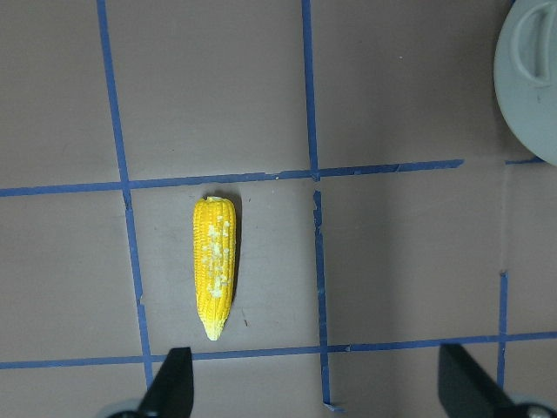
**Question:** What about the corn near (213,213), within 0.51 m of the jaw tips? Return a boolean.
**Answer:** True

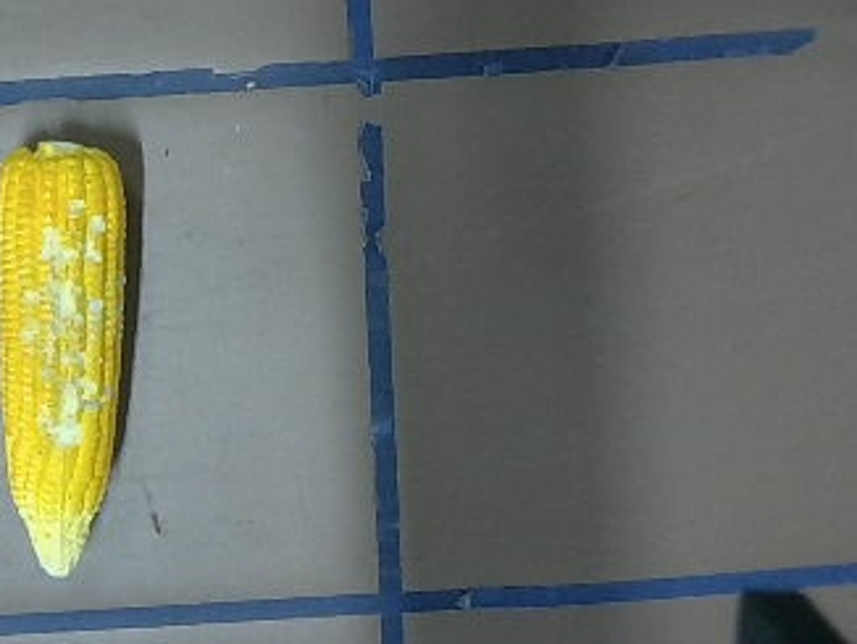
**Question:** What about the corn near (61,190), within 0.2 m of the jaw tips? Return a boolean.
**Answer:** False

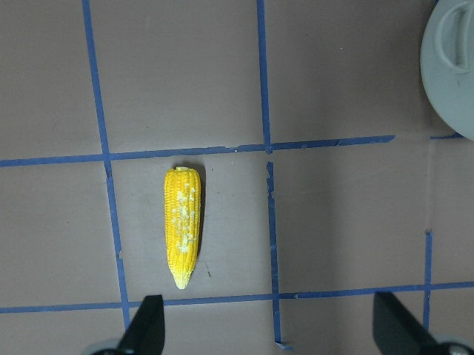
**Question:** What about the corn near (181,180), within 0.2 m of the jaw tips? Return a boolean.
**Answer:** False

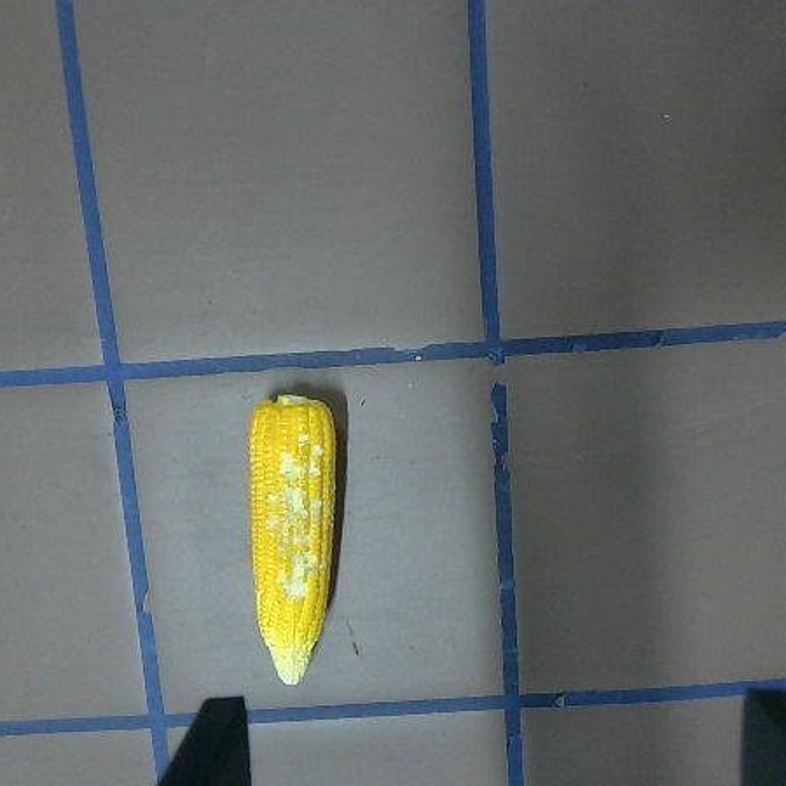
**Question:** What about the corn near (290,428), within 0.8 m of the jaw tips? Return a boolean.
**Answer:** True

